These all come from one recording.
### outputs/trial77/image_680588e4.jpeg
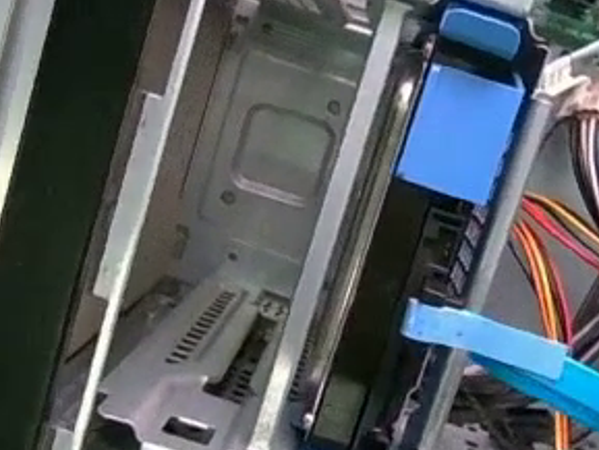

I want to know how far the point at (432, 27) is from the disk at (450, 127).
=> Just about 2.3 centimeters.
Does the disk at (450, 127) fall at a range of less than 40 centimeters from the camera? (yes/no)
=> Yes.
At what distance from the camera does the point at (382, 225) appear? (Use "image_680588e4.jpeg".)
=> About 18.5 centimeters from the camera.
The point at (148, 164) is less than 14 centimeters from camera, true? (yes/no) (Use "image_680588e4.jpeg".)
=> No.
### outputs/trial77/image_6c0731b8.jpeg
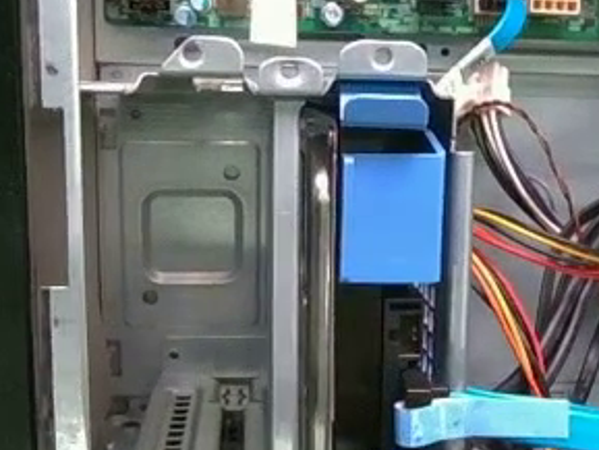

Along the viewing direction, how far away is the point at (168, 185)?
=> It's roughly 31.7 centimeters from the lens.
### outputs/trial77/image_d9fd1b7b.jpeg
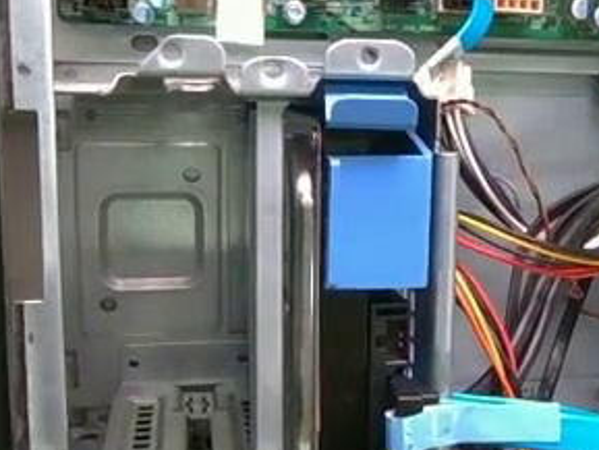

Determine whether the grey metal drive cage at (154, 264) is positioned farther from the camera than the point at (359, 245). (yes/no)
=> Yes.
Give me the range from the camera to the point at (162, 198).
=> About 31.0 centimeters.
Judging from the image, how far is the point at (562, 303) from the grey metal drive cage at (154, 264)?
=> The distance is about 16.5 centimeters.
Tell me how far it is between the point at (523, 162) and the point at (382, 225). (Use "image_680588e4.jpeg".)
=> Close to 3.6 centimeters.
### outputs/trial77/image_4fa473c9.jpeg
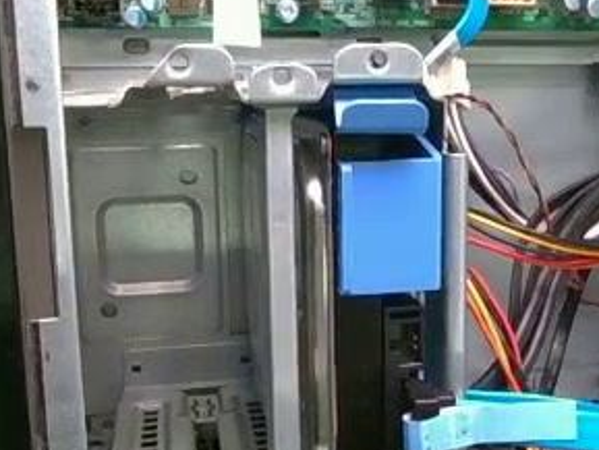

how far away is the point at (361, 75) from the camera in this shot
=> The camera is 15.1 centimeters from the point at (361, 75).
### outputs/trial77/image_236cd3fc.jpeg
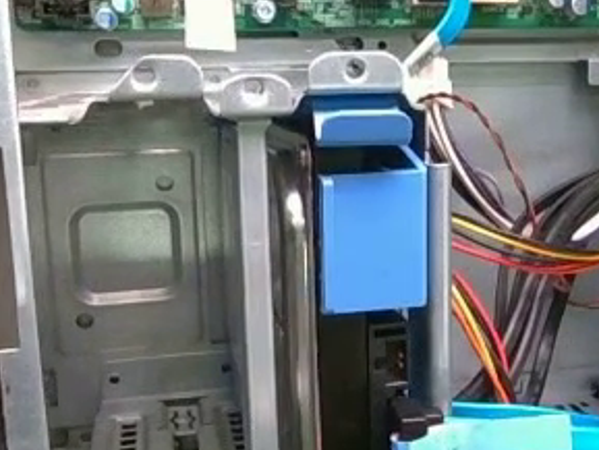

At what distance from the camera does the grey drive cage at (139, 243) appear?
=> Around 30.2 centimeters.
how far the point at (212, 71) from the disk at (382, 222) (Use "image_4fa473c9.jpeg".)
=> They're about 4.3 centimeters apart.
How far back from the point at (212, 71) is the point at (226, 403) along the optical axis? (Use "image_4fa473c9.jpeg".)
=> It's 15.7 centimeters deeper.
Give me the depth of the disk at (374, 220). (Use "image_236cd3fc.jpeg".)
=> That's 15.2 centimeters.
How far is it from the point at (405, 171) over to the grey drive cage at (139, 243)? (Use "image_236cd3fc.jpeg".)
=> Straight line: 17.0 centimeters.
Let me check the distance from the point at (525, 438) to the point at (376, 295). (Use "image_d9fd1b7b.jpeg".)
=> It comes to 4.1 centimeters.
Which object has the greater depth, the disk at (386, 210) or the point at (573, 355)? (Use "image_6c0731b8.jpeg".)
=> It's the point at (573, 355).
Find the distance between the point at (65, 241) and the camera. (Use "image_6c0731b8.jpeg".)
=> The camera is 15.2 centimeters from the point at (65, 241).
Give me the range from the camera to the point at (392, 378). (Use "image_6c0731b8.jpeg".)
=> Roughly 17.4 centimeters.
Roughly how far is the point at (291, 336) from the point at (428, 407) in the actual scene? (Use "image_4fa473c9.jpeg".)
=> The distance is about 3.0 centimeters.
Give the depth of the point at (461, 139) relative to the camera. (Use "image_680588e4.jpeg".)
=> Roughly 17.6 centimeters.
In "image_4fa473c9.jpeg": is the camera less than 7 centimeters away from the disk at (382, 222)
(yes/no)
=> No.
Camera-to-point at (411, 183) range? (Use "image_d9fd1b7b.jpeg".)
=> 16.0 centimeters or so.
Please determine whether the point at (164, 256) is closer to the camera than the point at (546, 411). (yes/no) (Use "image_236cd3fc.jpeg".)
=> No.
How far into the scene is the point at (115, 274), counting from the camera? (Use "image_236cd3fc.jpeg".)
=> I'd say 30.3 centimeters.
